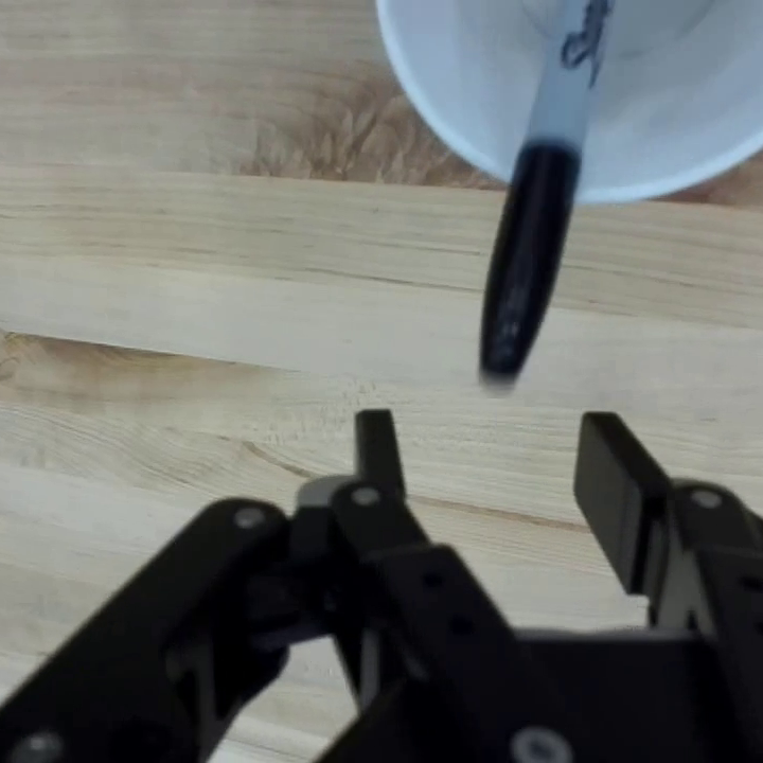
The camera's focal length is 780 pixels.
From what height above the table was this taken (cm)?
27.5

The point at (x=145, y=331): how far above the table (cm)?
0.0

